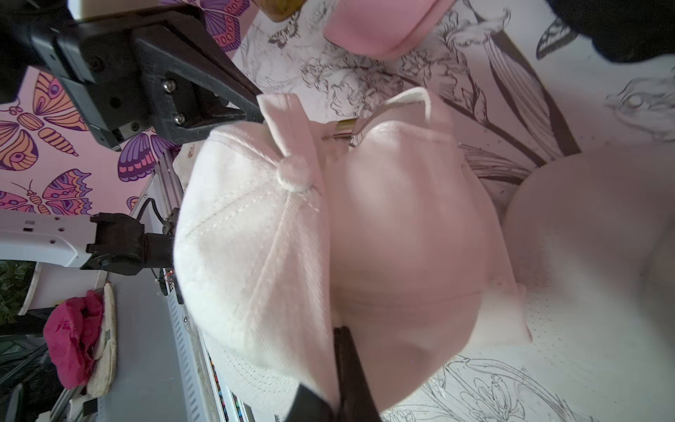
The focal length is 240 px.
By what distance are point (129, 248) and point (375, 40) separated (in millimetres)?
493

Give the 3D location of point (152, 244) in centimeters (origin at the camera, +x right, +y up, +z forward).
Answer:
(-33.7, -6.6, 44.5)

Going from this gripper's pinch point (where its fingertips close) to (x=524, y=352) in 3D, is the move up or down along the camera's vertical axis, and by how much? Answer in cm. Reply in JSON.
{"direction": "down", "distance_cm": 5.4}

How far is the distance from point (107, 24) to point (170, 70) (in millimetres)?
35

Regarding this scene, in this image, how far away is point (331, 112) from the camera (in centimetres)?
34.0

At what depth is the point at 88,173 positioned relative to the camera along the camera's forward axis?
1.964 ft

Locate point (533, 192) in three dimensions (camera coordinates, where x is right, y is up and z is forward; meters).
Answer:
(0.167, 0.012, 0.196)

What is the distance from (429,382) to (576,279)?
0.141 meters

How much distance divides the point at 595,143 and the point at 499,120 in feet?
0.222

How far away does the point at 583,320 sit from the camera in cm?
16.9

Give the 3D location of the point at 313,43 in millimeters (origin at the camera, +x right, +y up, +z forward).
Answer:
(-31, 253, 392)

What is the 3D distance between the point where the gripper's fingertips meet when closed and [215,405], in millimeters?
397

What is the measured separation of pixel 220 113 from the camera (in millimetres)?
175

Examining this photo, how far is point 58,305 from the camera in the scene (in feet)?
1.967

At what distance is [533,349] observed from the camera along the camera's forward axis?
7.11 inches

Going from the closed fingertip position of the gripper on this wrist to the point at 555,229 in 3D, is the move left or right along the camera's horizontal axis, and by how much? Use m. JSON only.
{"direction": "right", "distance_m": 0.174}

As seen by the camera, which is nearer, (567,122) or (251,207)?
(251,207)

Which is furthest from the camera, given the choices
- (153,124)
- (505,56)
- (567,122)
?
(505,56)

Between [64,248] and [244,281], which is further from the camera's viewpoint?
[64,248]

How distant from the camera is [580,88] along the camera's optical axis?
0.633ft

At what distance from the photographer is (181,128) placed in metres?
0.163

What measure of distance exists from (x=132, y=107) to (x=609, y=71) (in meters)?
0.348

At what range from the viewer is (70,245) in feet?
1.141

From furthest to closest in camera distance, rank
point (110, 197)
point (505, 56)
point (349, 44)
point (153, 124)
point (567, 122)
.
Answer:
point (110, 197), point (349, 44), point (505, 56), point (567, 122), point (153, 124)

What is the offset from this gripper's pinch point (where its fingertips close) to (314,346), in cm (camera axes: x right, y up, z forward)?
(-0.5, 1.4, -2.8)

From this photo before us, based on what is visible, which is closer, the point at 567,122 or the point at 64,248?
the point at 567,122

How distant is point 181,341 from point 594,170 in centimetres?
60.5
